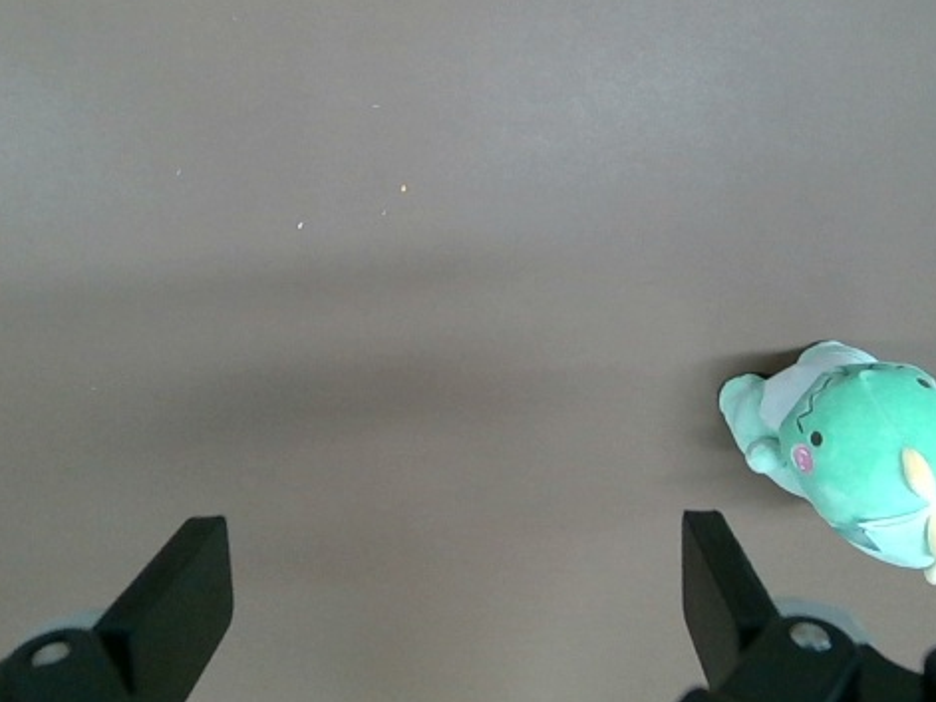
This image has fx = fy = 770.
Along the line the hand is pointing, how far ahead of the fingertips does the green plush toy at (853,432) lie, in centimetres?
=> 24.4 centimetres
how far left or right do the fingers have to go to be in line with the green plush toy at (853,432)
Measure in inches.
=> right 7.9 inches
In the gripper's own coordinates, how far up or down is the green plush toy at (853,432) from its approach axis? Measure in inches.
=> down 2.7 inches
